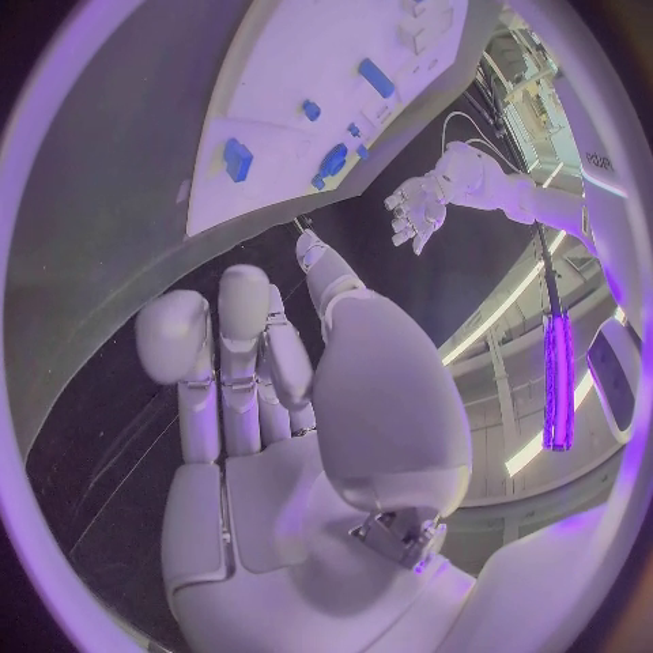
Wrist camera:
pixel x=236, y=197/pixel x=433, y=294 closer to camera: pixel x=236, y=197
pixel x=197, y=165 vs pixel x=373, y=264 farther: pixel x=373, y=264
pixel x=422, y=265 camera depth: 45.0 inches
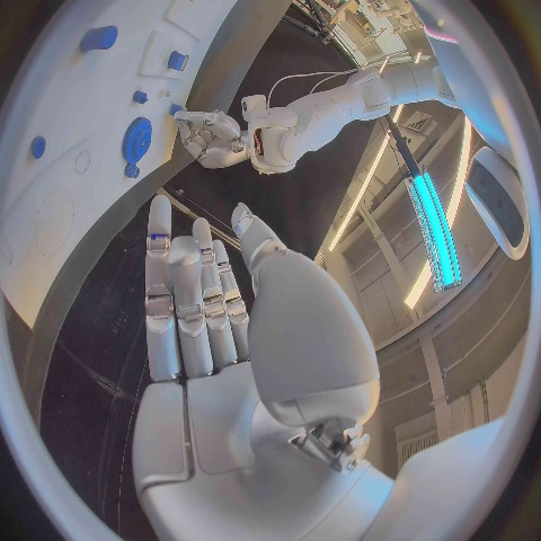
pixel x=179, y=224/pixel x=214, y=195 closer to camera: pixel x=179, y=224
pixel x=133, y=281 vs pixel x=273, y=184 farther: pixel x=273, y=184
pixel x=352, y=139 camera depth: 42.8 inches
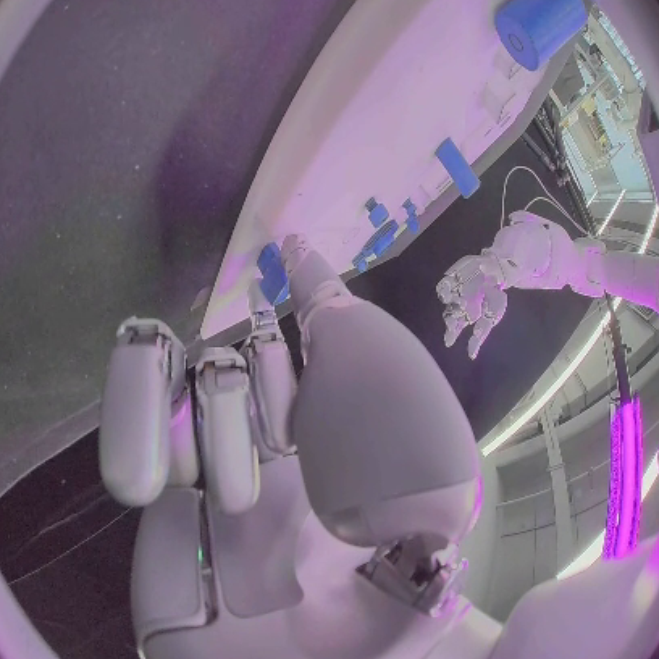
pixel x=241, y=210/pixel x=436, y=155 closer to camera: pixel x=241, y=210
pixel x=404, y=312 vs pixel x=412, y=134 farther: pixel x=404, y=312
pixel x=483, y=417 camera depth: 46.8 inches
